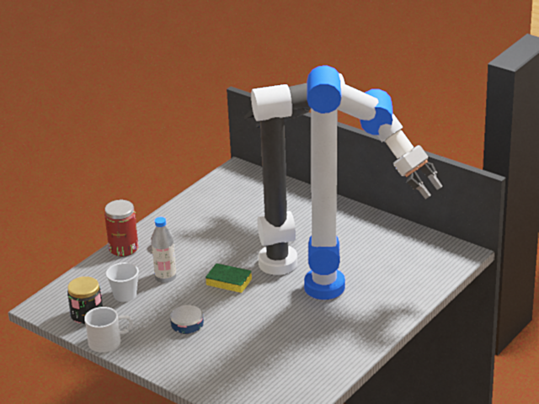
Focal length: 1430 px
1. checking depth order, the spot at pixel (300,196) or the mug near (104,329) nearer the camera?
mug near (104,329)
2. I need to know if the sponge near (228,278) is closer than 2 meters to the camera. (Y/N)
N
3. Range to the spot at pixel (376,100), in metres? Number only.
3.59
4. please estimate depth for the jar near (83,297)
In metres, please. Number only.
3.65
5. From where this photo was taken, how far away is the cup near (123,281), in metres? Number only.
3.72
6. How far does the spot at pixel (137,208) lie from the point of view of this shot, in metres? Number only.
5.62
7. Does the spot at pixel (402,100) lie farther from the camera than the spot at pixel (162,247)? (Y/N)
Y
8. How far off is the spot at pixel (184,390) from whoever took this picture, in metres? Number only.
3.46
